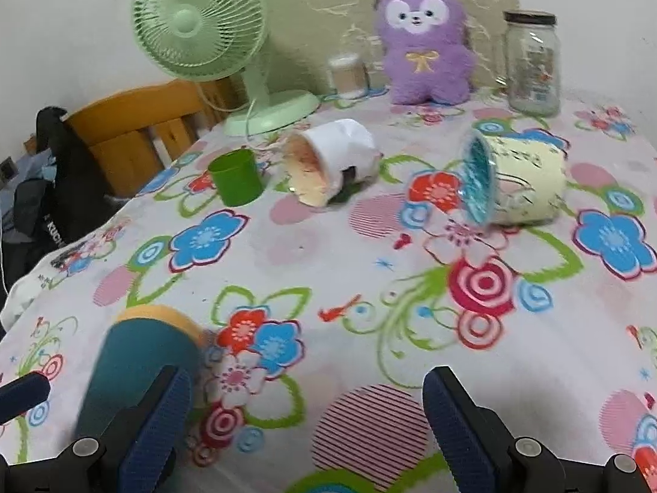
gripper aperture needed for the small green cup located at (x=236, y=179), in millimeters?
49 millimeters
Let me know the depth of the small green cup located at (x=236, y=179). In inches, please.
14.5 inches
